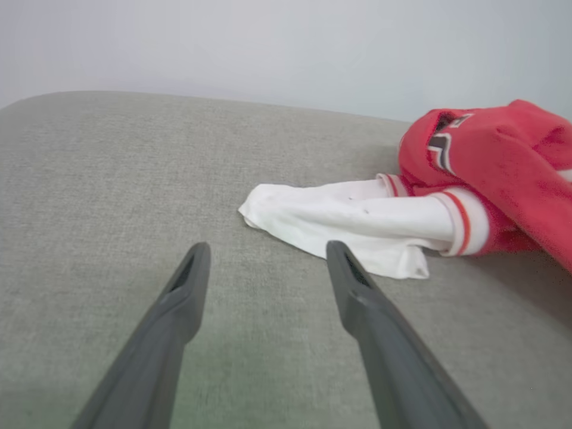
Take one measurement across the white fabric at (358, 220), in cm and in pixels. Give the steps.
Physical span ≈ 13.4 cm
Edge pixels: (255, 188), (447, 248)
Apparent span = sqrt((447 - 255)^2 + (248 - 188)^2) = 201 px
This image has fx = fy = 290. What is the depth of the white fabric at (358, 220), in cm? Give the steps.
Distance from the camera = focal length * physical span / apparent span = 290 * 13.4 / 201 = 19.3 cm
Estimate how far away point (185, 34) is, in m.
0.379
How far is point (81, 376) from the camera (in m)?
0.134
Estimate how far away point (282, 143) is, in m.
0.271
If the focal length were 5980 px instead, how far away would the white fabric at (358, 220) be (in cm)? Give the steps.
Distance from the camera = focal length * physical span / apparent span = 5980 * 13.4 / 201 = 398.7 cm
